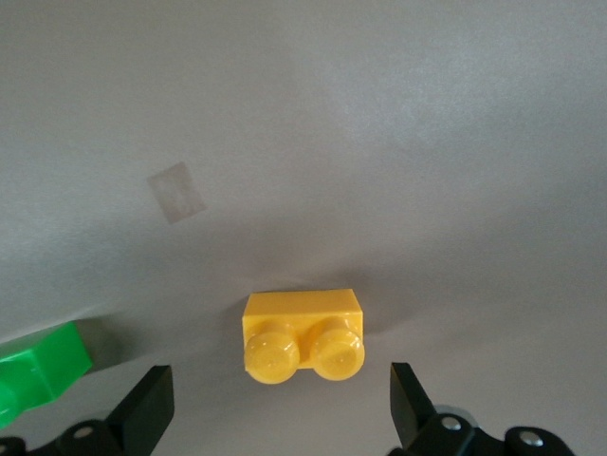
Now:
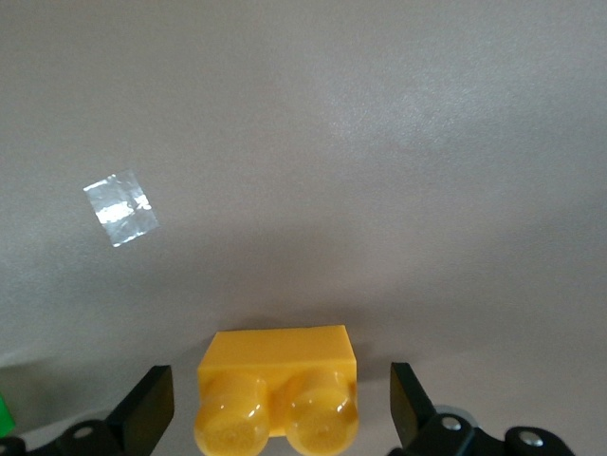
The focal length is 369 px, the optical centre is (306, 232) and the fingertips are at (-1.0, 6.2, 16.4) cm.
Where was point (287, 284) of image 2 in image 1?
[307, 255]
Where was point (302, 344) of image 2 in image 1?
[319, 301]
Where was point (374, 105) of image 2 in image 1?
[379, 114]
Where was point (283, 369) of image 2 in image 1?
[306, 318]
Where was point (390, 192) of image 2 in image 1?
[390, 183]
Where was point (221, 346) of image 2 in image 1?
[256, 303]
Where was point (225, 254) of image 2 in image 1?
[258, 231]
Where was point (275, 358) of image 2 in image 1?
[300, 310]
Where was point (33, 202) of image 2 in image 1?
[106, 189]
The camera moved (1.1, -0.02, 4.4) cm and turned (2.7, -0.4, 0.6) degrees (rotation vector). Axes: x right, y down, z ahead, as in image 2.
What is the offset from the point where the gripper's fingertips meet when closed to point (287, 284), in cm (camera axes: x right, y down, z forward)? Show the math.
Match in image 1: (307, 255)
Lens distortion: small
Without the rotation = (307, 255) rotated by (-2.7, 0.4, -0.6) degrees = (310, 272)
Parallax in x = 310 − 287 = 23 px
Pixels from centre = 310 − 306 = 4 px
Depth = (focal length × move right − pixels from centre × move ahead) / parallax = (369 × 1.1 − 4 × 4.4) / 23 = (405.9 − 17.6) / 23 = 388.3 / 23 = 16.9 cm
Right of the camera = (x − centre x) × depth / focal length = (287 − 306) × 16.9 / 369 = -0.9 cm
Down from the camera = (y − centre y) × depth / focal length = (284 − 232) × 16.9 / 369 = 2.4 cm
Offset = (right, down, depth) − fingertips = (-0.9, 2.4, 16.9) − (-1.0, 6.2, 16.4) = (0.1, -3.8, 0.5) cm
Is that point where the fingertips would close? no
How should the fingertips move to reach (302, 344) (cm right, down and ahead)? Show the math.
Match in image 1: (319, 301)
Lens distortion: small
Without the rotation = (319, 301) rotated by (-2.7, 0.4, -0.6) degrees = (323, 319)
Parallax in y = 319 − 344 = -25 px
Pixels from centre = 319 − 232 = 87 px
Depth = (focal length × move down − pixels from centre × move ahead) / parallax = (369 × (-0.02) − 87 × 4.4) / (-25) = (-7.38 − 382.8) / (-25) = -390.18 / (-25) = 15.6 cm
Right of the camera = (x − centre x) × depth / focal length = (302 − 306) × 15.6 / 369 = -0.2 cm
Down from the camera = (y − centre y) × depth / focal length = (344 − 232) × 15.6 / 369 = 4.7 cm
Offset = (right, down, depth) − fingertips = (-0.2, 4.7, 15.6) − (-1.0, 6.2, 16.4) = (0.8, -1.5, -0.8) cm
Is that point where the fingertips would close? maybe
